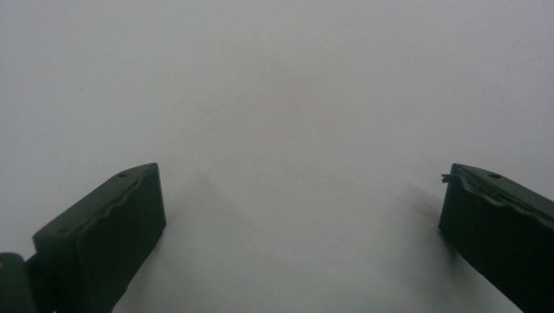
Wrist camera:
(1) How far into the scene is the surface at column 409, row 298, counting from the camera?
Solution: 3.4 inches
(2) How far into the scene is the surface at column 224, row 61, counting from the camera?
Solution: 5.1 inches
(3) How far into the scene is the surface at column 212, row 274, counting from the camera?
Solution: 3.5 inches
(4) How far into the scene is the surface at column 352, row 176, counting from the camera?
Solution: 4.1 inches
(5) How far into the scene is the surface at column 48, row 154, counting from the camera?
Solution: 4.2 inches
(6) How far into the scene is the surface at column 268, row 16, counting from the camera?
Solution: 5.7 inches
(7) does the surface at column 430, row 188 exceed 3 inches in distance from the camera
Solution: yes
